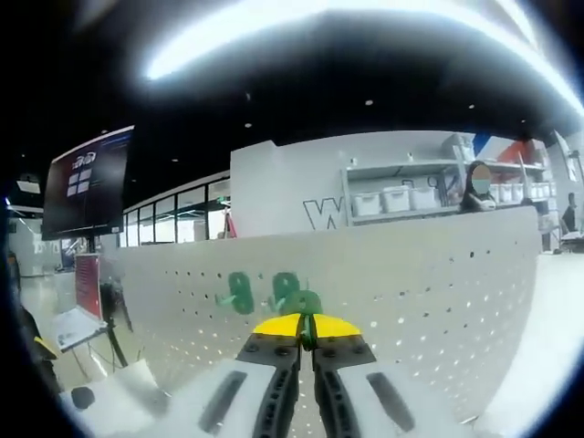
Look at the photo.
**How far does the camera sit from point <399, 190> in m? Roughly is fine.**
The distance between the lens and point <399, 190> is 1.8 m.

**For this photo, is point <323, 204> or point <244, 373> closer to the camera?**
Out of point <323, 204> and point <244, 373>, closest to the camera is point <244, 373>.

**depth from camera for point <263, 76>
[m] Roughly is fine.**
In this image, the depth of point <263, 76> is roughly 1.5 m.

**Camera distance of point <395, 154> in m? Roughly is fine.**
The picture puts point <395, 154> at a depth of 2.5 m.

